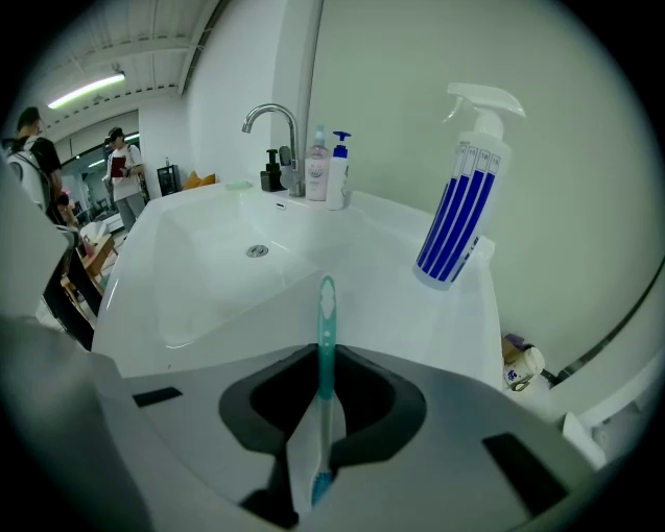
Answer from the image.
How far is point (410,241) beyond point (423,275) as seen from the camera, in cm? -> 11.0 centimetres more distance.
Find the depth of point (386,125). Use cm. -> Roughly 40.7 centimetres.
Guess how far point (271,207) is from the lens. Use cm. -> Around 46.4 centimetres.
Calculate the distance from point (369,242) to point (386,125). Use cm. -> Just about 45.8 centimetres.
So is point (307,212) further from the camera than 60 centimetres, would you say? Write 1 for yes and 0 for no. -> 0
